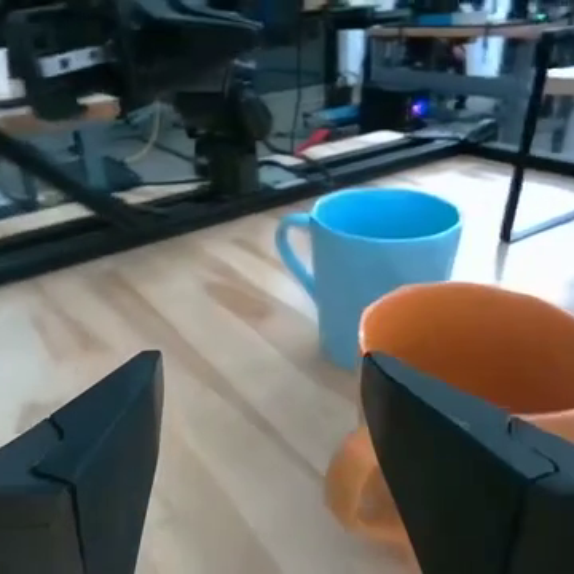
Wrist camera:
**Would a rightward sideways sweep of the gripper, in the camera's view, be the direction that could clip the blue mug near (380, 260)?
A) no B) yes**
B

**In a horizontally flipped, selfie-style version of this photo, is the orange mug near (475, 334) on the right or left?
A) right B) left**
B

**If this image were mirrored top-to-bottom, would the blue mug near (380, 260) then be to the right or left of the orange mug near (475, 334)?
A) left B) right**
A

